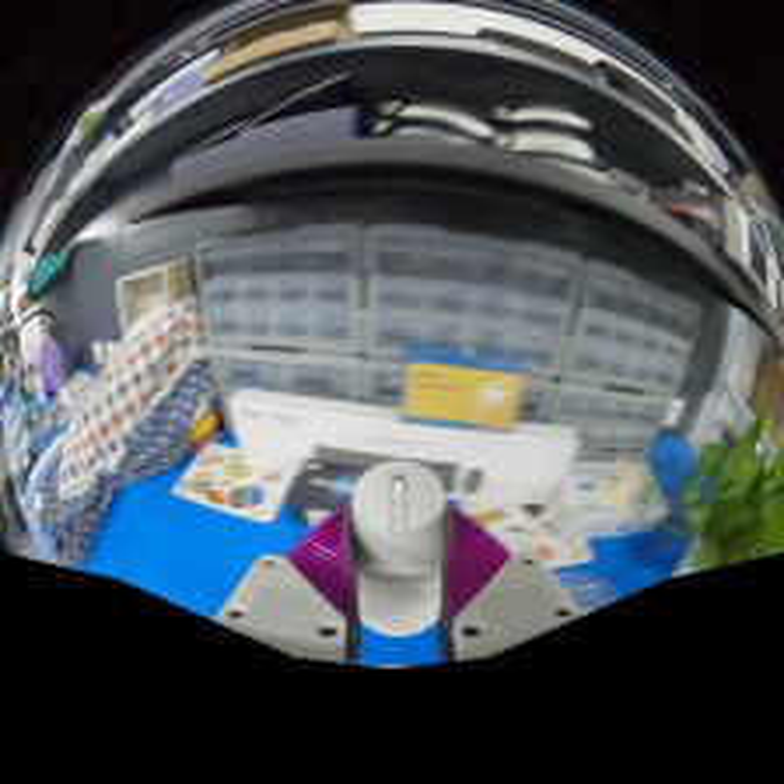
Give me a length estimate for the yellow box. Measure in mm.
143 millimetres
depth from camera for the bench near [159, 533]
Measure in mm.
330 millimetres
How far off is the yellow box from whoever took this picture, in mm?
367 millimetres
